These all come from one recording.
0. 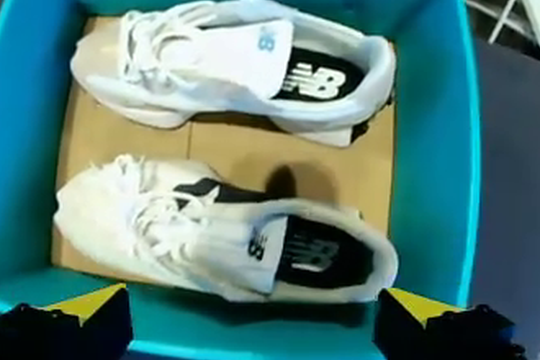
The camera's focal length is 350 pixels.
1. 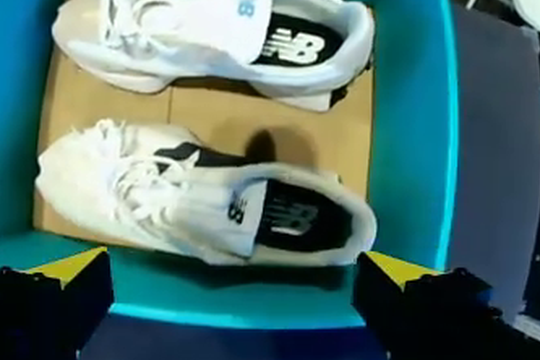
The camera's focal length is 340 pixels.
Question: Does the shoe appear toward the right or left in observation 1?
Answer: Left

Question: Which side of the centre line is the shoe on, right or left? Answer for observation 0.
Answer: Left

